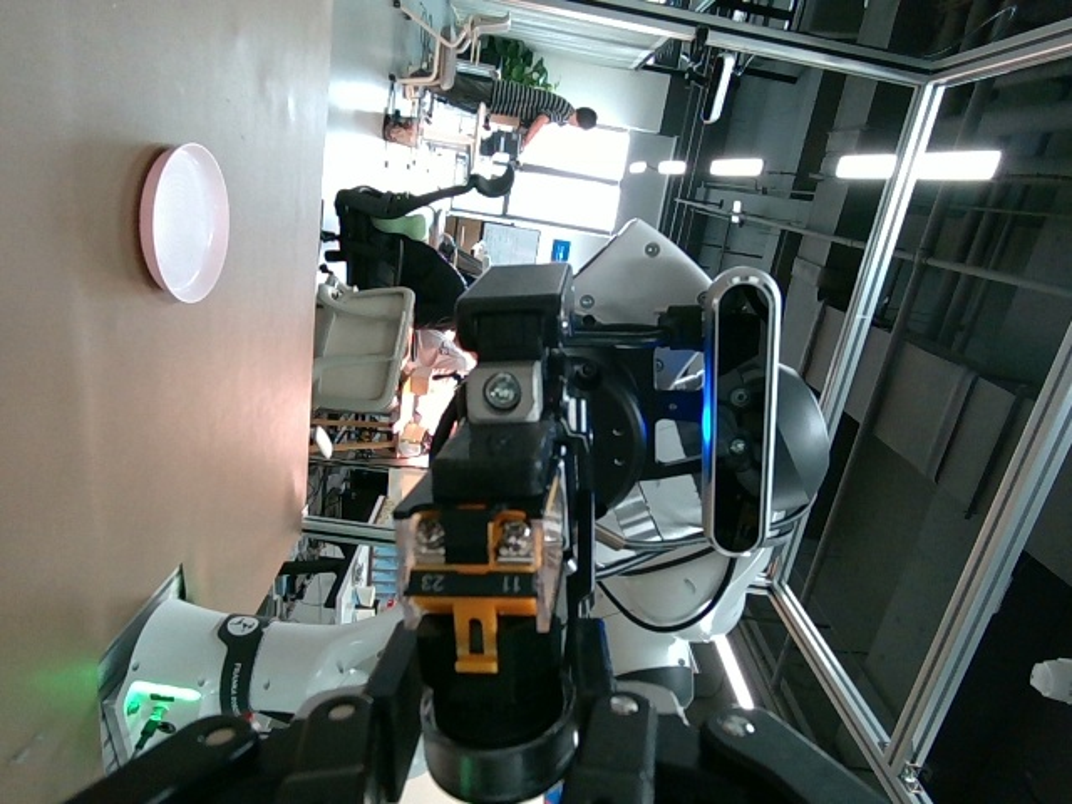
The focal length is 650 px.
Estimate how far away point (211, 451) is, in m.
0.93
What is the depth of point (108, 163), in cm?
61.1
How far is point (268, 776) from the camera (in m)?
0.11
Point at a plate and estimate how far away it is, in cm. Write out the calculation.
Pixel: (185, 193)
Edge pixels: (184, 144), (184, 302)
Size in the image = 302 - 144 = 158 px
True size: about 17.6 cm
Distance from the camera = focal length * true size / size in the image = 650 * 17.6 / 158 = 72.4 cm
